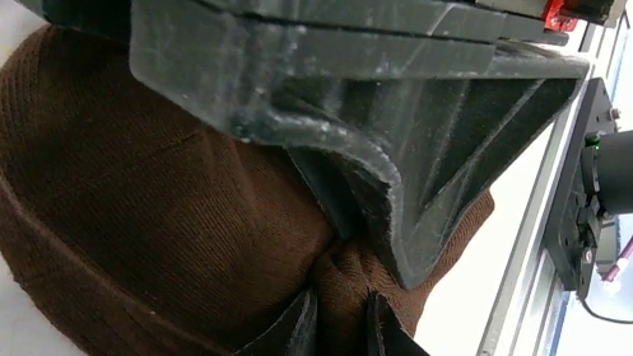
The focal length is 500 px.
With respect to the dark brown sock at x=150, y=229, is the metal rail at x=533, y=267 on the right or the left as seen in the photo?
=> right
Would getting the metal rail at x=533, y=267 to the dark brown sock at x=150, y=229 involve moving it closer to the camera or farther from the camera?
=> closer
